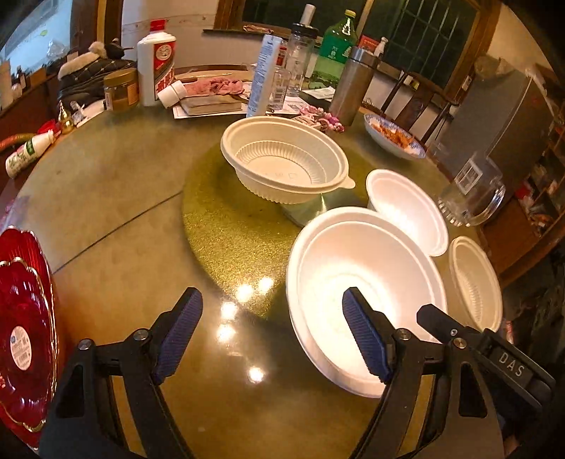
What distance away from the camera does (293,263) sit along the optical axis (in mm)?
136

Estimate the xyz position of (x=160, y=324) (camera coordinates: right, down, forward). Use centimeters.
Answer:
(-4.9, 4.1, 8.0)

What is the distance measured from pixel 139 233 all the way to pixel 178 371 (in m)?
0.152

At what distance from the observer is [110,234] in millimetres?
203

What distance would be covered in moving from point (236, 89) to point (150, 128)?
0.209 meters

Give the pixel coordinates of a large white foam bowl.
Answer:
[363,289]

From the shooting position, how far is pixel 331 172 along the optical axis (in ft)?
0.831

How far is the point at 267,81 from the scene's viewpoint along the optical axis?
0.283 meters

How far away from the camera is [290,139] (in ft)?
0.940

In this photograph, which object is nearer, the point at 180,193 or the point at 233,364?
the point at 233,364

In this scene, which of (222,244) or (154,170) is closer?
(222,244)

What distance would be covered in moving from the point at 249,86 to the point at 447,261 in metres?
0.536

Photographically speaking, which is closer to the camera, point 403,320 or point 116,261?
point 403,320

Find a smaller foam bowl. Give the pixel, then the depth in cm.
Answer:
[405, 208], 26.8 cm

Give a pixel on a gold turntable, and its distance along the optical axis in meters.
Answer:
(230, 219), 0.227 meters

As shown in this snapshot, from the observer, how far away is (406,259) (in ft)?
0.566

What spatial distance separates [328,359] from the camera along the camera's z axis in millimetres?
104

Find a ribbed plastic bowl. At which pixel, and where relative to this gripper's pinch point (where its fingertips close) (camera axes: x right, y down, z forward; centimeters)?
(286, 162), offset (2.0, -12.9, 15.9)

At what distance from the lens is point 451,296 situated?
182mm

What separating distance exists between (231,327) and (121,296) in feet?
0.376

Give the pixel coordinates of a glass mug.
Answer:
(473,194)

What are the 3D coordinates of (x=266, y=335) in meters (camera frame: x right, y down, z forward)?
(-0.005, 0.097, 0.186)
